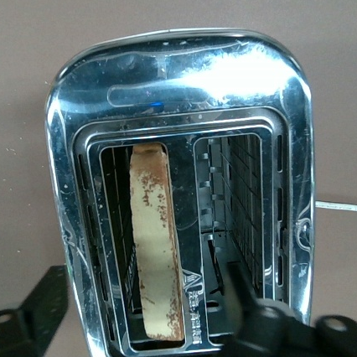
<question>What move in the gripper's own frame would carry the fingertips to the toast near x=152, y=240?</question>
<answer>right: 4 mm, up: 16 mm and forward: 8 mm</answer>
